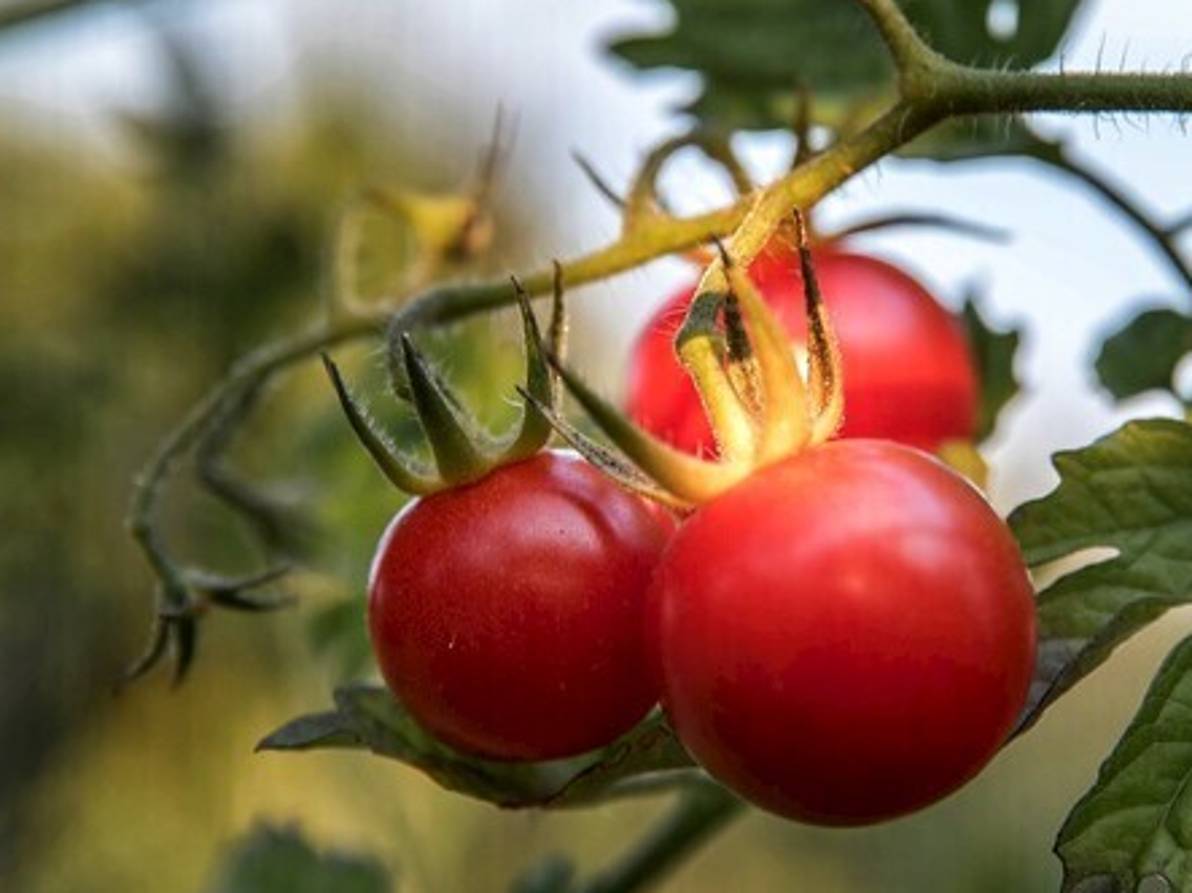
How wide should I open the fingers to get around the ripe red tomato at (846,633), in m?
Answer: 0.027m
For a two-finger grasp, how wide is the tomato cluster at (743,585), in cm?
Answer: 4.6cm
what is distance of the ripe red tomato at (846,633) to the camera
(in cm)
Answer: 23.9cm
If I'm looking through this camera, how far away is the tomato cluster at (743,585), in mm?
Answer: 243mm
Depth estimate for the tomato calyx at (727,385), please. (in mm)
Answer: 259mm
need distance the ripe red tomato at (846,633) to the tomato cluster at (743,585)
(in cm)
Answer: 0.9cm
